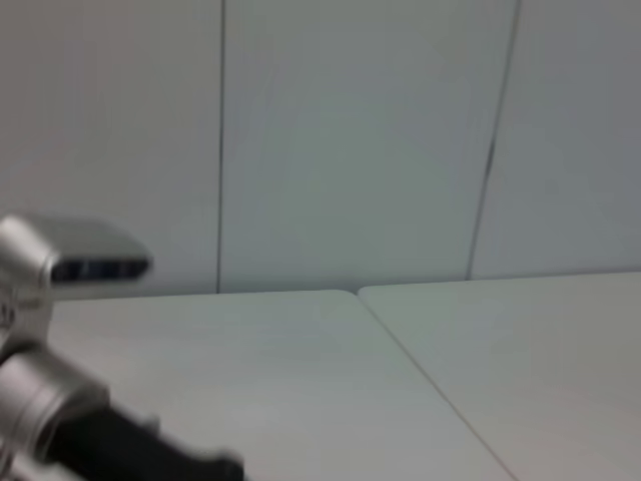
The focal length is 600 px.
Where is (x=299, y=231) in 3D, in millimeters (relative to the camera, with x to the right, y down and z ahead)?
(-38, -14, 844)

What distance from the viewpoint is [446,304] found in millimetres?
879

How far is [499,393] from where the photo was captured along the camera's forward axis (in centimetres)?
66.7

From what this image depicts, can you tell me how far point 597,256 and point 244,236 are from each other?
600mm

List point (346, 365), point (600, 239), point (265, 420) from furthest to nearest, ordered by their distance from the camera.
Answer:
point (600, 239)
point (346, 365)
point (265, 420)

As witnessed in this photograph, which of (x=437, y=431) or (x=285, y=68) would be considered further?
(x=285, y=68)

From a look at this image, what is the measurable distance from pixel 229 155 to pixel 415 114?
256 mm

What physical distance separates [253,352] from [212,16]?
1.280ft

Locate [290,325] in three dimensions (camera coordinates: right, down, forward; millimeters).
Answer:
(-46, 107, 776)

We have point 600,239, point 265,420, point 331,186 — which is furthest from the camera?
point 600,239

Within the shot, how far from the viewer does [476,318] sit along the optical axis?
2.769 ft

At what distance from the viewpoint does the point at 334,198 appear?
838 millimetres

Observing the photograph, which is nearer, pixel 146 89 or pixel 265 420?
pixel 265 420

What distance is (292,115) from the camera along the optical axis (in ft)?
2.540

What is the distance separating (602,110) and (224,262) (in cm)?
59.7

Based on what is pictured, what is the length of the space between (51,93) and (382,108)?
40.0cm

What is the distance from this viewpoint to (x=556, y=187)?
0.941 meters

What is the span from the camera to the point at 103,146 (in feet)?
2.376

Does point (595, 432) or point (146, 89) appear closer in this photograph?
point (595, 432)

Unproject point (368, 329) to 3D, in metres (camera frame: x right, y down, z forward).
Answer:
(0.053, 0.113, 0.785)

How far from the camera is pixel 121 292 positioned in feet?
2.669

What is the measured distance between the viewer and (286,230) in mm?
838

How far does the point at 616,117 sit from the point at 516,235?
0.746 ft
